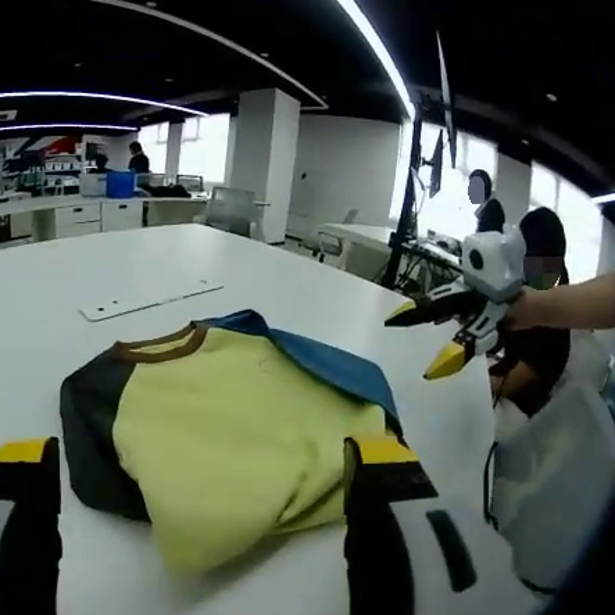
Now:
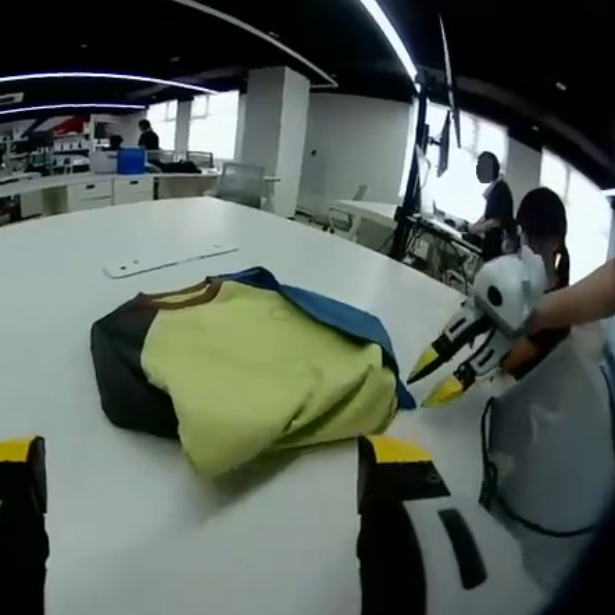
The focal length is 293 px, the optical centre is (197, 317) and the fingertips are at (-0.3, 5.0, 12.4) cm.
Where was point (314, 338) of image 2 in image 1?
[308, 396]
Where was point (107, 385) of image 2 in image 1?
[76, 456]
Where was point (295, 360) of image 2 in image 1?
[285, 427]
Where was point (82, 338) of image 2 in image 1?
[53, 397]
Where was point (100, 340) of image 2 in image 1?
[70, 403]
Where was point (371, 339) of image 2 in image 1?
[372, 399]
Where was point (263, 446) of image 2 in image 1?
[249, 543]
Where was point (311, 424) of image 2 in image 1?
[305, 512]
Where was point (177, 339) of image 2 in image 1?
[156, 400]
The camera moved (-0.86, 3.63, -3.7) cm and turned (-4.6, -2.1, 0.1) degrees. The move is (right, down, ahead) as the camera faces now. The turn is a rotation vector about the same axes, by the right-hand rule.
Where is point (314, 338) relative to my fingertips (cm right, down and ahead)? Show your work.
Match in image 1: (308, 396)
Lens distortion: too large to triangulate
Estimated depth ≈ 33.2 cm
Right of the camera ≈ 14.0 cm
Down from the camera ≈ 2.4 cm
From the fingertips = (right, down, depth) − fingertips = (14.0, 2.4, 33.2) − (-0.3, 5.0, 12.4) = (14.3, -2.6, 20.8) cm
Would closing now pinch that exact spot? no
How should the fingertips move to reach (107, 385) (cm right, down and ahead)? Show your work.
Match in image 1: (76, 456)
Lens distortion: too large to triangulate
Estimated depth ≈ 24.5 cm
Right of the camera ≈ -8.0 cm
Down from the camera ≈ 5.9 cm
From the fingertips = (right, down, depth) − fingertips = (-8.0, 5.9, 24.5) − (-0.3, 5.0, 12.4) = (-7.7, 0.9, 12.1) cm
Would closing now pinch that exact spot? no
